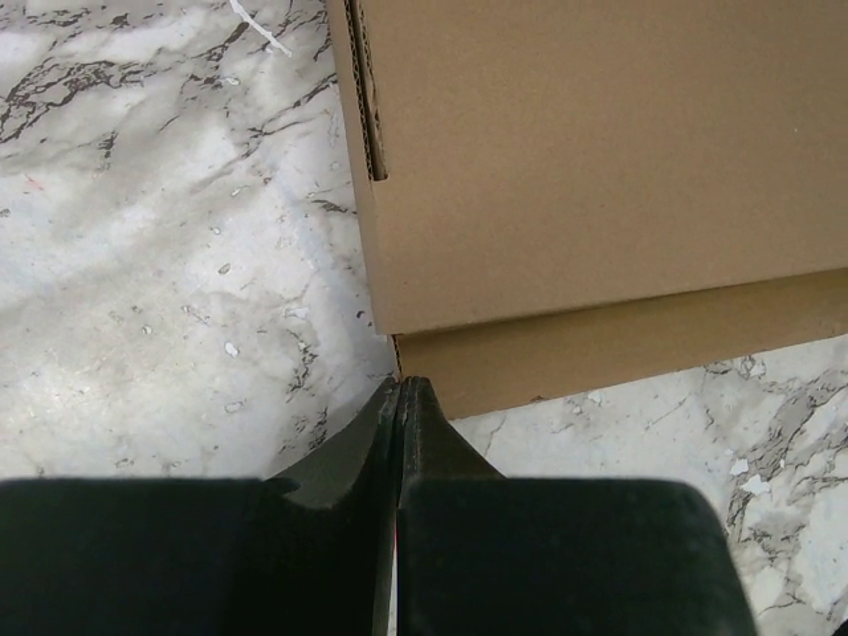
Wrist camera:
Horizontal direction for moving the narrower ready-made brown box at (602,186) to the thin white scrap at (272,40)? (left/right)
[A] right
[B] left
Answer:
B
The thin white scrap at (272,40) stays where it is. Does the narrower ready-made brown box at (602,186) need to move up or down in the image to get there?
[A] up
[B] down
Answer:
A
